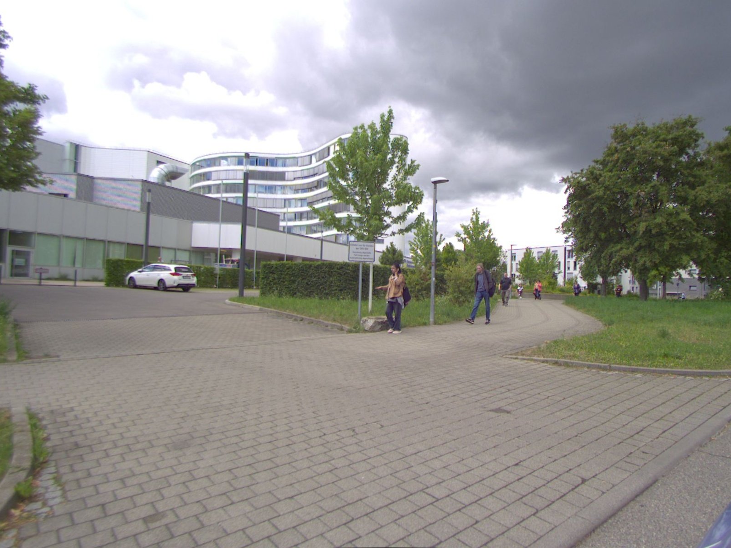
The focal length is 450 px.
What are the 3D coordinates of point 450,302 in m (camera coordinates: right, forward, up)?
(3.09, 16.37, -0.99)

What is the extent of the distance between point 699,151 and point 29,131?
91.0 feet

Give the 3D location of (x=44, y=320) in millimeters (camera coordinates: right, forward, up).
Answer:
(-7671, 11281, -1077)

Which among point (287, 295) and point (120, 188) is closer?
point (287, 295)

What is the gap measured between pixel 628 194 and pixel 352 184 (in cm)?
1882

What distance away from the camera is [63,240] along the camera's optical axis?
34753 millimetres

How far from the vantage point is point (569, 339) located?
867 centimetres

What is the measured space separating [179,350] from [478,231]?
28920 millimetres

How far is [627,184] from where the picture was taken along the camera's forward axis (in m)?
22.1

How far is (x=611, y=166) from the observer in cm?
2473

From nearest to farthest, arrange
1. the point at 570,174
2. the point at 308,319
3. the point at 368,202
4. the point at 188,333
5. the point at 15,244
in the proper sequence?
the point at 188,333 < the point at 308,319 < the point at 368,202 < the point at 570,174 < the point at 15,244

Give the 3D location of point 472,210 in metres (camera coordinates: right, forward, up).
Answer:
(8.45, 35.21, 4.83)

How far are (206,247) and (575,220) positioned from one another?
34.8 metres

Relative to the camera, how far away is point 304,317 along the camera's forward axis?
44.1 ft

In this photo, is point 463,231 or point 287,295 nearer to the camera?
point 287,295

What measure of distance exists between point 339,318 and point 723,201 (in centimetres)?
1982

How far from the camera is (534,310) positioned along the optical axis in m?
18.4

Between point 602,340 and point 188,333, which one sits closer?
point 602,340

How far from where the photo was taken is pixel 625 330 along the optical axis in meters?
10.3

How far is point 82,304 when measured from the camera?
15.1 m

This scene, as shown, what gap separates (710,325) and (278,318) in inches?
472

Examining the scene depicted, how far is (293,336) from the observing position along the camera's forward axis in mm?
9918

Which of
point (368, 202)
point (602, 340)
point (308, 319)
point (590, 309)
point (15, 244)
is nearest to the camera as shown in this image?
point (602, 340)
